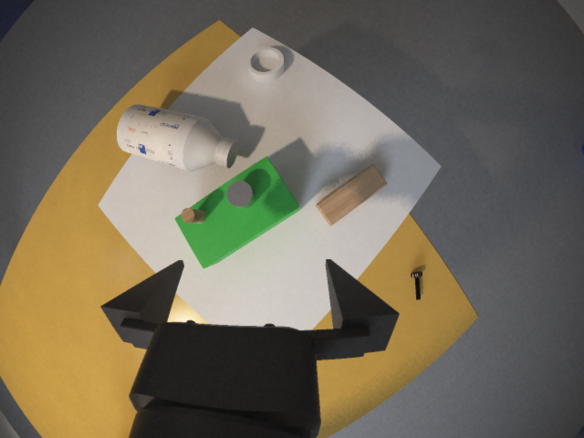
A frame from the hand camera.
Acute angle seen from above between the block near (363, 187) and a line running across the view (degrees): 36
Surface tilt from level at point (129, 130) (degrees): 19
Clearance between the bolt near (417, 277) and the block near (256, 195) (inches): 5.9
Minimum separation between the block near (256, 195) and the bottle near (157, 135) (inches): 0.7
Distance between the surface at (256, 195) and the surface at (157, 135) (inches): 4.9
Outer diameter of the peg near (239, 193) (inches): 0.9
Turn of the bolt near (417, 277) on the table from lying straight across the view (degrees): 81
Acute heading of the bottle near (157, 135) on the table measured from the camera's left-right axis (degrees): 18
